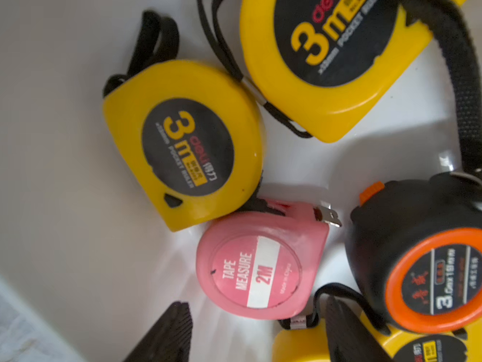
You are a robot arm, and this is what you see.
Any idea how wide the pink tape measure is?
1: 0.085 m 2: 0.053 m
2
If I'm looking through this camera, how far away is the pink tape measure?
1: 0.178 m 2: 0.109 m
2
